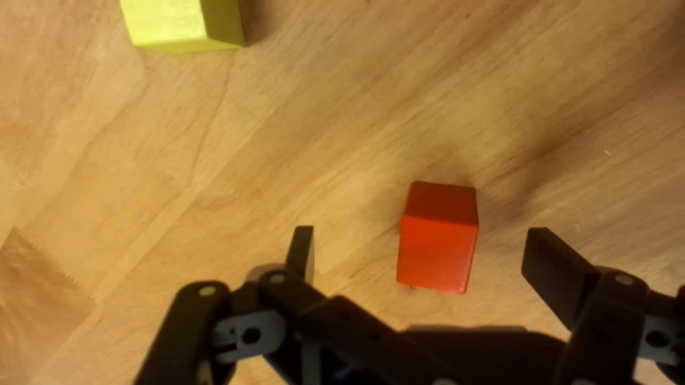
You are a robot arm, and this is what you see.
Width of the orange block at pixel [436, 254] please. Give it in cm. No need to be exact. Just about 3 cm.
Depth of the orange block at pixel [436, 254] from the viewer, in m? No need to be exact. Its depth is about 0.15 m.
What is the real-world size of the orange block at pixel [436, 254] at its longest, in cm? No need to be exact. Around 4 cm, longest side.
